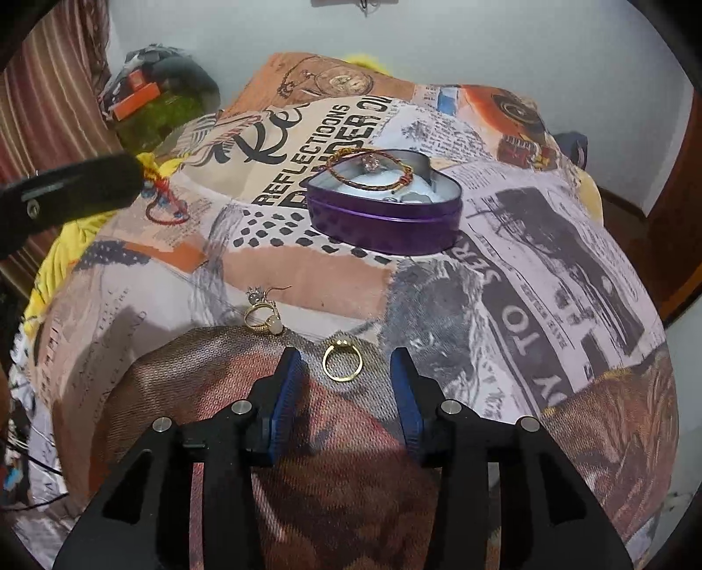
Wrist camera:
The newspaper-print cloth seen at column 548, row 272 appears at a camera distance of 13.6 centimeters.
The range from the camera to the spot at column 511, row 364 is 10.5 centimeters.
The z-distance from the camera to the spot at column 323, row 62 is 48.0 centimeters.
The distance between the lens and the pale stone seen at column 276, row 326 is 14.1 centimeters.
